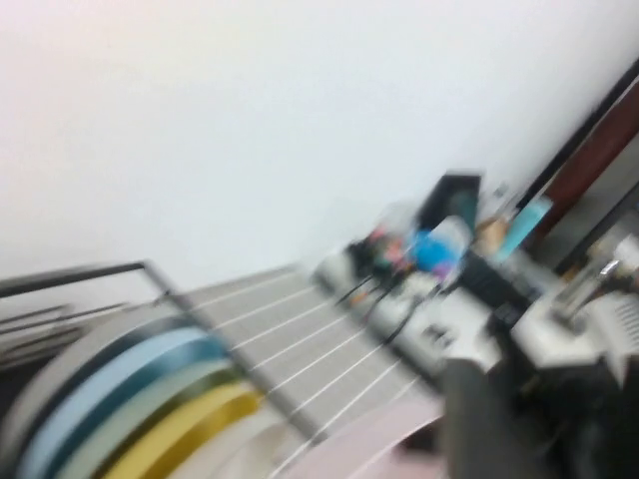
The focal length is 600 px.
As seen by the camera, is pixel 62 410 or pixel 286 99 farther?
pixel 286 99

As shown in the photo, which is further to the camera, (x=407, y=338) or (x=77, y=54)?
(x=407, y=338)

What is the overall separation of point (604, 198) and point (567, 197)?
73 millimetres

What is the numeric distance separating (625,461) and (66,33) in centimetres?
38.6

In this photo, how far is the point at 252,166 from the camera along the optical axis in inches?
23.28

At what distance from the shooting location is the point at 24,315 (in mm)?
510

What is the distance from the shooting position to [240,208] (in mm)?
622

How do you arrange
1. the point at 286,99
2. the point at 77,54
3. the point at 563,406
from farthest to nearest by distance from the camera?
1. the point at 286,99
2. the point at 77,54
3. the point at 563,406

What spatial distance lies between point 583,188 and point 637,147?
129 mm

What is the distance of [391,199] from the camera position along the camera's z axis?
0.849m

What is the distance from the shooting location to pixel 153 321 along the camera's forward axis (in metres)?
0.444

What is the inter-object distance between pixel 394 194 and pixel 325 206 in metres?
0.152

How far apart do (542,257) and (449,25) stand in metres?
0.811

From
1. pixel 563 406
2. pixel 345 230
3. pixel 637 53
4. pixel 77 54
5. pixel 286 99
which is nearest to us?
pixel 563 406

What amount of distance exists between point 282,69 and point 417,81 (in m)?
0.228

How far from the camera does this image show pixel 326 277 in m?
0.886

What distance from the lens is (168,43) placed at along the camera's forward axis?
0.428 metres

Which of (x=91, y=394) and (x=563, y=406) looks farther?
(x=91, y=394)

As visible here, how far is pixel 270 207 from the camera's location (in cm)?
65.7

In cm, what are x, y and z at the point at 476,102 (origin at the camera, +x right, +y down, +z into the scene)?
(22.6, -20.4, 85.0)

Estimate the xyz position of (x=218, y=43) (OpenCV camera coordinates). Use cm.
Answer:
(-7.4, -15.5, 46.0)

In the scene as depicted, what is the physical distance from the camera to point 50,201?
0.453 m

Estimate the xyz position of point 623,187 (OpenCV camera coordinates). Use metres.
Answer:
(0.633, -0.124, 1.252)
